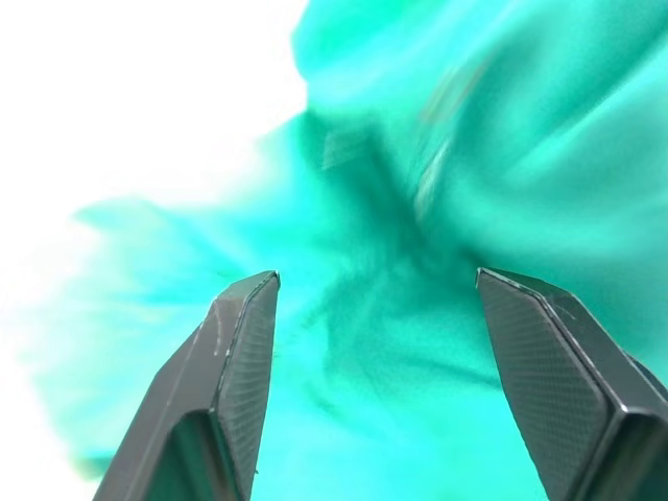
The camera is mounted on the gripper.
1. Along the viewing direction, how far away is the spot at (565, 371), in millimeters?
68 mm
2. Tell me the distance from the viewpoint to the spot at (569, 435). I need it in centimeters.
6.7 cm
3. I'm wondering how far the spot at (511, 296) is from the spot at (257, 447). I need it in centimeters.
5.9 cm
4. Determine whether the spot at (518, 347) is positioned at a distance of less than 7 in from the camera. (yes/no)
Yes
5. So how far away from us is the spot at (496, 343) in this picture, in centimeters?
9.4 cm
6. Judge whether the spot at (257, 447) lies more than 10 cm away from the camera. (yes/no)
No
